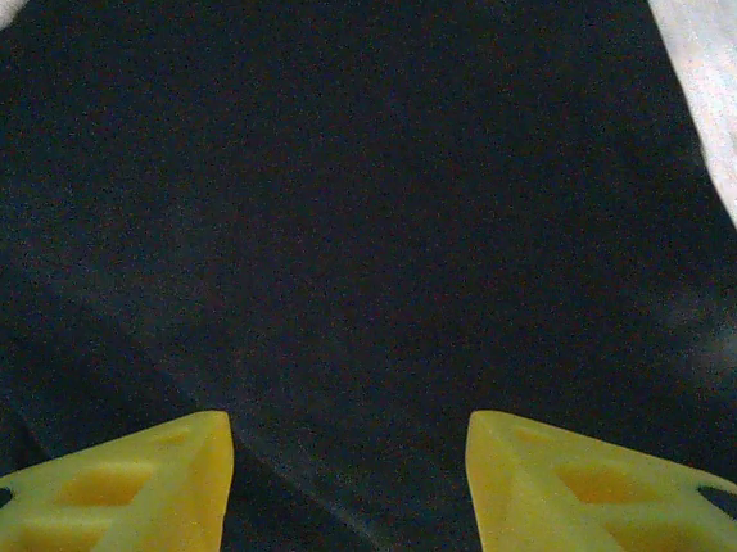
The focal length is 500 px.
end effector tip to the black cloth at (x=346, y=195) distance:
18 cm
